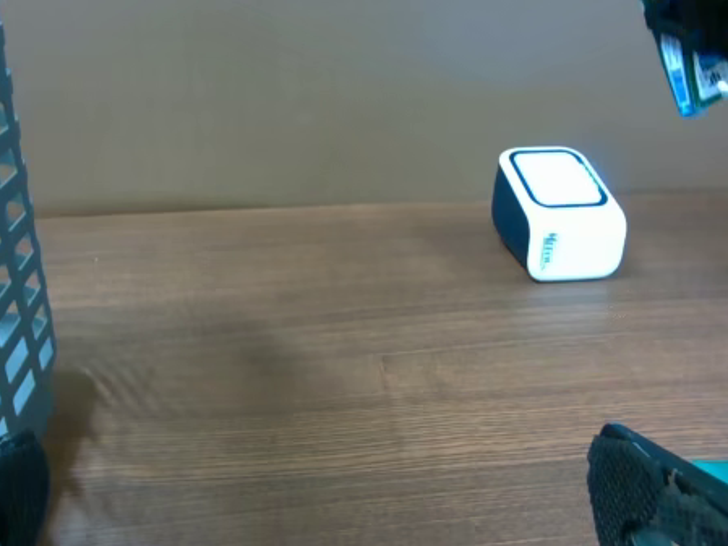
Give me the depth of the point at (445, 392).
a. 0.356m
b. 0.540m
a.
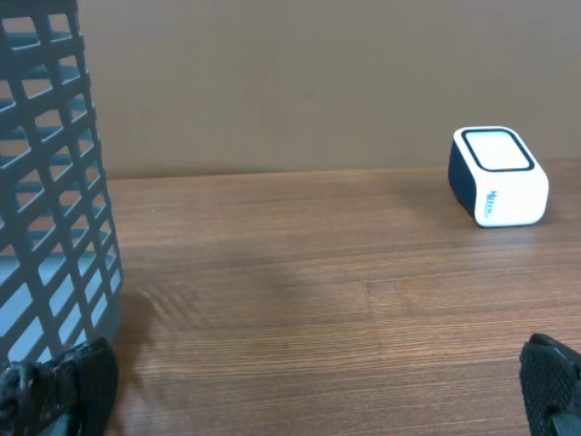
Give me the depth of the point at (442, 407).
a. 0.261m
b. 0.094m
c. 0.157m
a.
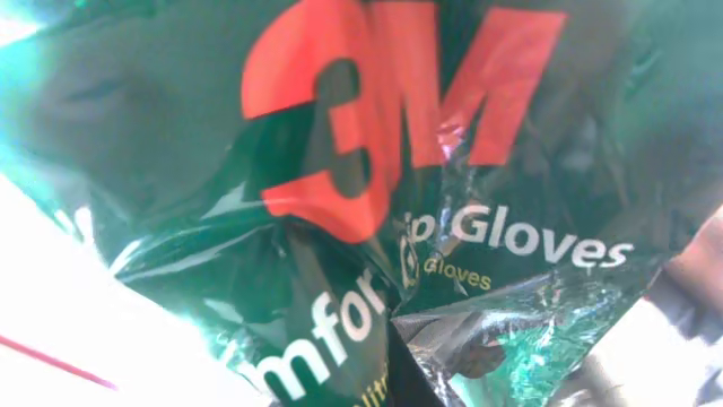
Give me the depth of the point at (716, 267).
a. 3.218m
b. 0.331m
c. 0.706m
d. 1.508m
b.
